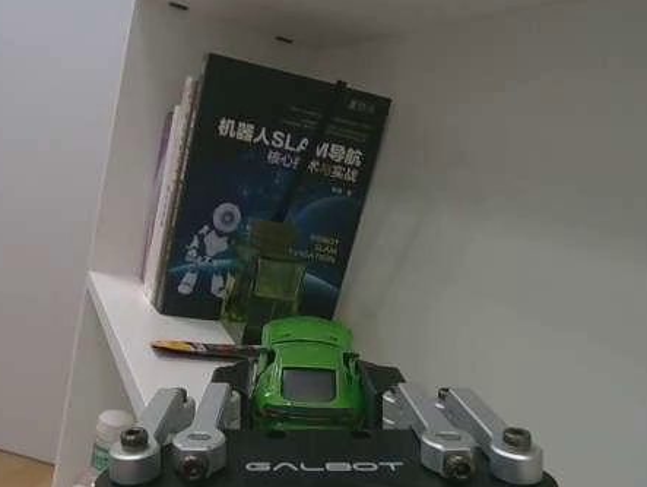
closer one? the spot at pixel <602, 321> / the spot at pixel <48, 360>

The spot at pixel <602, 321>

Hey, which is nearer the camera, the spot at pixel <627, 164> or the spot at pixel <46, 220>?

The spot at pixel <627, 164>

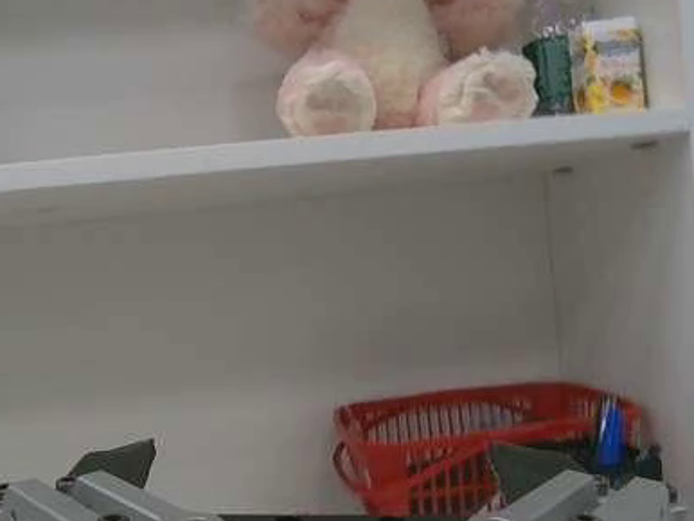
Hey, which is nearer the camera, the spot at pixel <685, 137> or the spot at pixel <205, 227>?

The spot at pixel <685, 137>

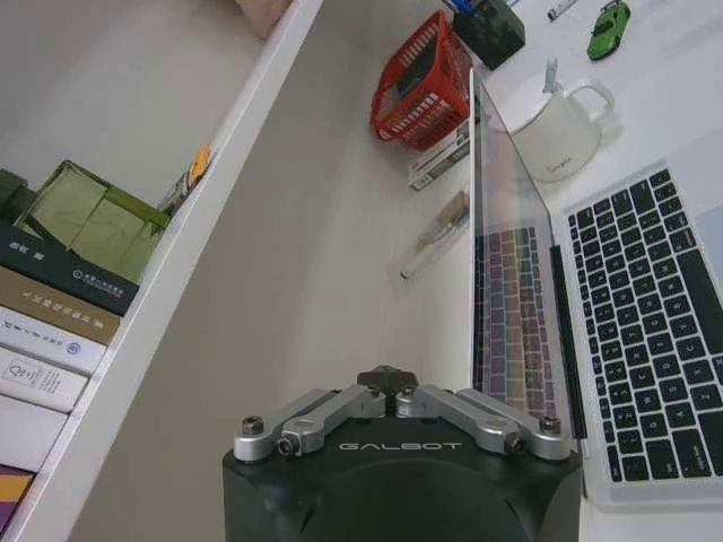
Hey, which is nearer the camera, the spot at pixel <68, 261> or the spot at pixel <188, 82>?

The spot at pixel <68, 261>

